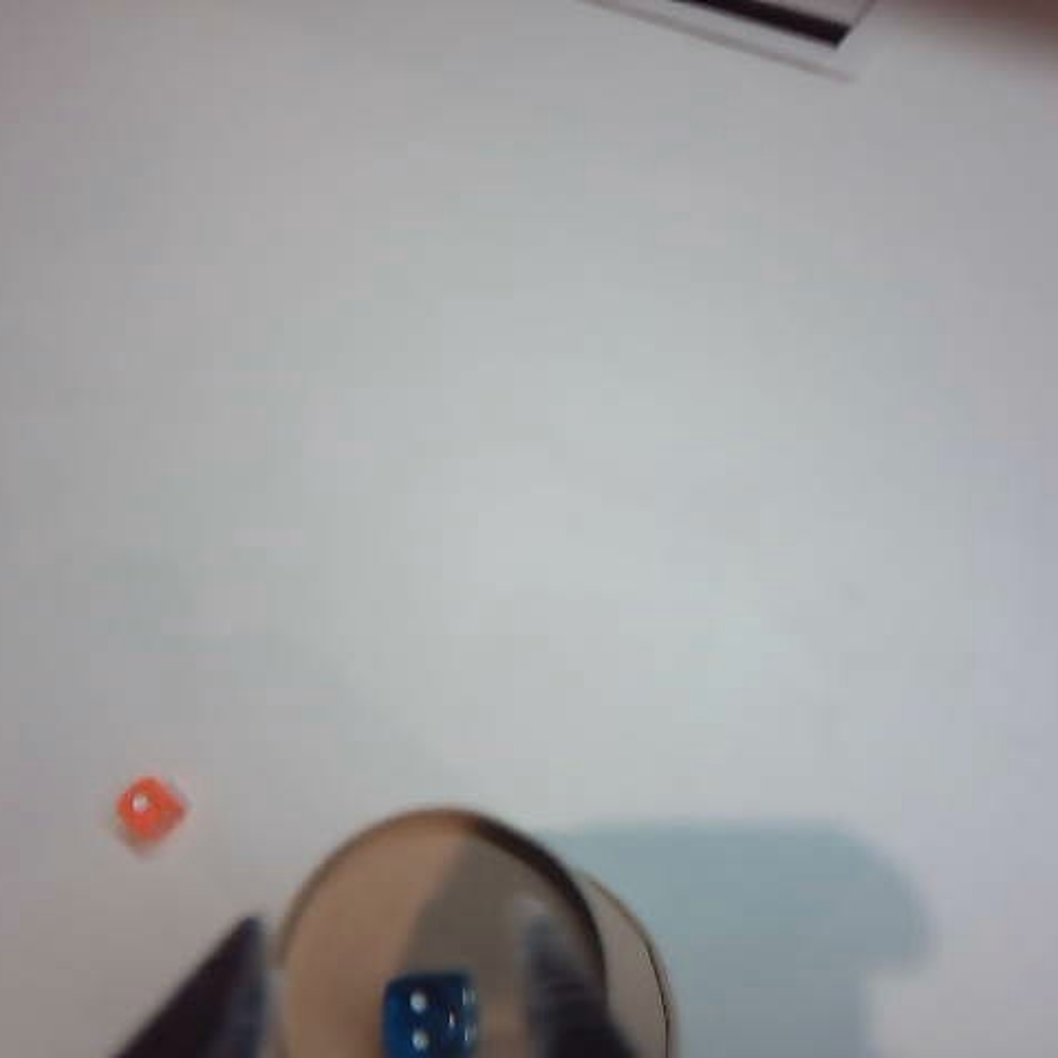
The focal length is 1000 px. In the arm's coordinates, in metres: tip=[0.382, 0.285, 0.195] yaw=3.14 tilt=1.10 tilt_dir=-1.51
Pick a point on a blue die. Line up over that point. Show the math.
Blue die: at (430, 1008)
Where the gripper would land: (485, 998)
Offset right in the picture ≈ -0.008 m
Offset up in the picture ≈ -0.002 m
Picture right, in the arm's axes = (cos(yaw), sin(yaw)) = (cos(3.14), sin(3.14)) = (-1.000, 0.002)
Picture up, in the arm's axes = (-sin(yaw), cos(yaw)) = (-0.002, -1.000)
Move = offset right × picture right + offset up × picture up = -0.008 × (-1.000, 0.002) + (-0.002) × (-0.002, -1.000) = (0.008, 0.002) m
New position = tip + move = (0.382, 0.285) + (0.008, 0.002) = (0.390, 0.287) m
Distance to move = √(0.008² + 0.002²) = 0.008 m
Lined up before moving (within 0.02 m)? 0.008 < 0.02, so yes
